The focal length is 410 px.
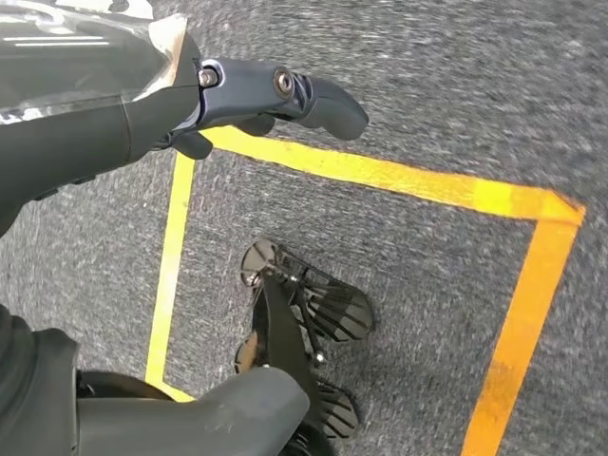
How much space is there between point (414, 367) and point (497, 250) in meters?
0.110

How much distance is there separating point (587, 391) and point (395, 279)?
0.144 metres

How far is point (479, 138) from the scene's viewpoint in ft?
0.948

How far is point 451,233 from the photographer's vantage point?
1.003 feet

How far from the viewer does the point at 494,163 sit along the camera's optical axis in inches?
11.39

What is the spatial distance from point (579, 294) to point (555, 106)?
12.4 cm

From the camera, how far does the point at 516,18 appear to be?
0.270 m

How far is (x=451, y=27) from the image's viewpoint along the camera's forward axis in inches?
11.08

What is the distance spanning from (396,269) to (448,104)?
0.123m

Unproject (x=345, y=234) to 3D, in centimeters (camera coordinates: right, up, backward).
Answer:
(3.2, -0.5, -32.8)

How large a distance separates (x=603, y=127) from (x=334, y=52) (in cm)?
17.7

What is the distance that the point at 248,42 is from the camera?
321 millimetres

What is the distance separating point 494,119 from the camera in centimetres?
28.4

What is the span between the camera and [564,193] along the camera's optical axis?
28.1 cm

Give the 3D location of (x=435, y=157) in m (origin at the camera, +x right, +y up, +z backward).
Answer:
(0.092, 0.050, -0.299)

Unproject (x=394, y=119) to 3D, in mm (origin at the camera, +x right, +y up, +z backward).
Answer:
(64, 78, -302)

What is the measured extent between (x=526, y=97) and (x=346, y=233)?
14.9cm

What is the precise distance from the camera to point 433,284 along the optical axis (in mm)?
316
